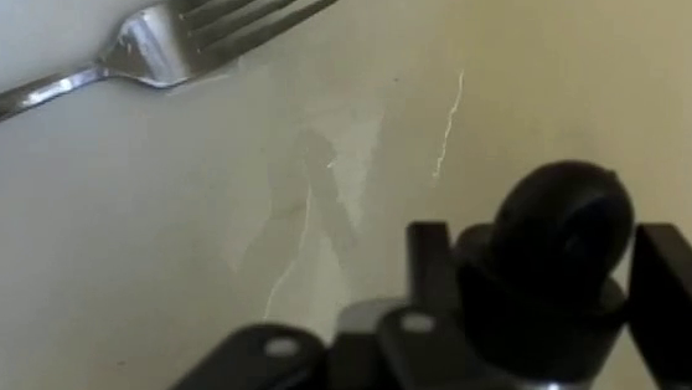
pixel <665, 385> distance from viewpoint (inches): 5.8
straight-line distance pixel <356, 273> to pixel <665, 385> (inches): 7.0
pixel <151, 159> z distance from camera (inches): 11.6
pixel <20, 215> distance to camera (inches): 10.9
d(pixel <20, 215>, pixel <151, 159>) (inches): 1.7
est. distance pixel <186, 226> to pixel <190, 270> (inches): 0.6
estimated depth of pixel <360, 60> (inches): 12.9
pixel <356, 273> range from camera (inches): 12.5
